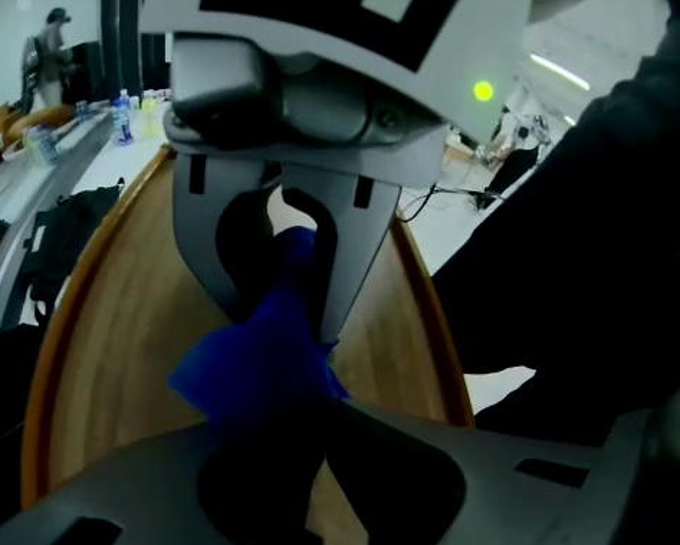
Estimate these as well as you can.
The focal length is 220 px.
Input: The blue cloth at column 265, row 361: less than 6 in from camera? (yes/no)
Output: yes
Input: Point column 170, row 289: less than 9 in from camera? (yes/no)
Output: yes
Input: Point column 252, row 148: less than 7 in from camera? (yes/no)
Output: yes
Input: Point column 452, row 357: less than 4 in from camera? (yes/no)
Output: no
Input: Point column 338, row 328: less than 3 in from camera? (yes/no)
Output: no
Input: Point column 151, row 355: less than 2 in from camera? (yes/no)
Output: no
